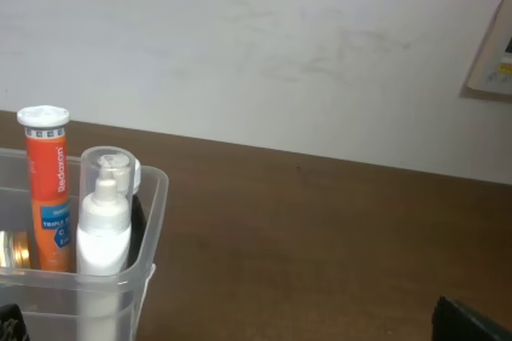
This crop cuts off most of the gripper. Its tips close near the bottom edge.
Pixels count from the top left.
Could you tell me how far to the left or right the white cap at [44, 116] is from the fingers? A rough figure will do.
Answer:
Left: 12 cm
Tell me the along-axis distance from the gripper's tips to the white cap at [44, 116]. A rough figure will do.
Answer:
19 cm
